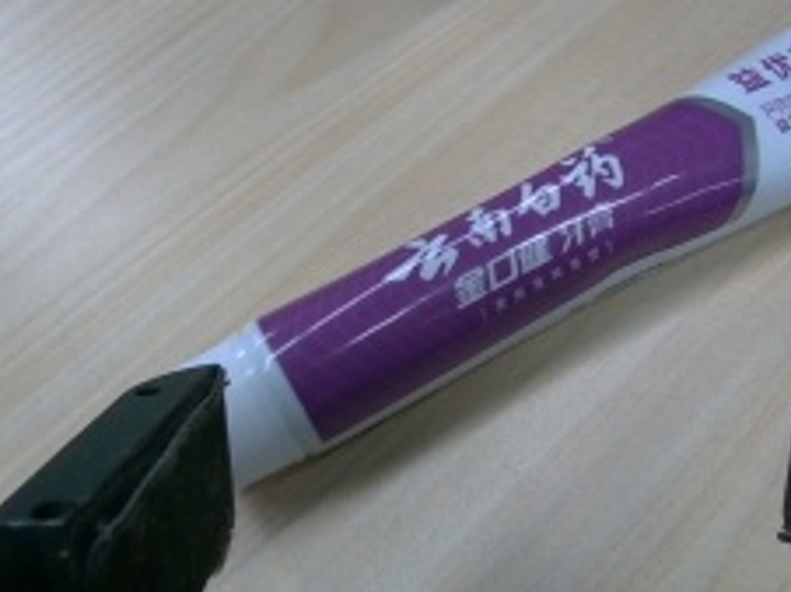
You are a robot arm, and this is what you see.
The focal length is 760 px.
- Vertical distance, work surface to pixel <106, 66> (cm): 0.0
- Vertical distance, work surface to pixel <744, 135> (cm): 2.3
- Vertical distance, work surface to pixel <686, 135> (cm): 2.6
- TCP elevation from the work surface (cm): 4.7
